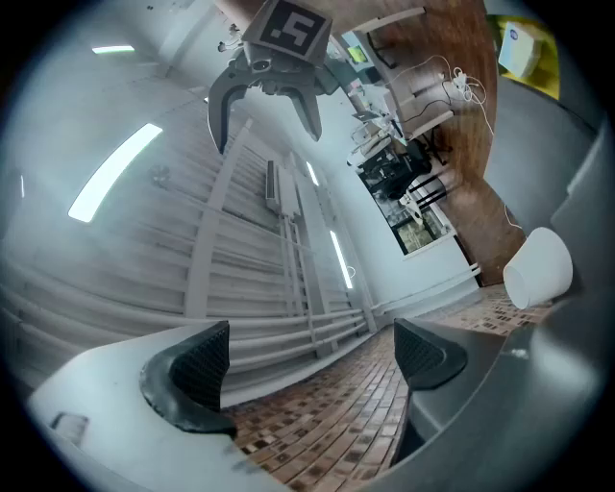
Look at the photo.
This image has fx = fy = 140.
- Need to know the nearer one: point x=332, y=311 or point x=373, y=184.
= point x=332, y=311
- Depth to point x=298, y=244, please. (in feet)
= 6.9
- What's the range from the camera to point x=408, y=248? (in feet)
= 10.8
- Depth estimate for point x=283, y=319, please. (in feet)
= 4.2
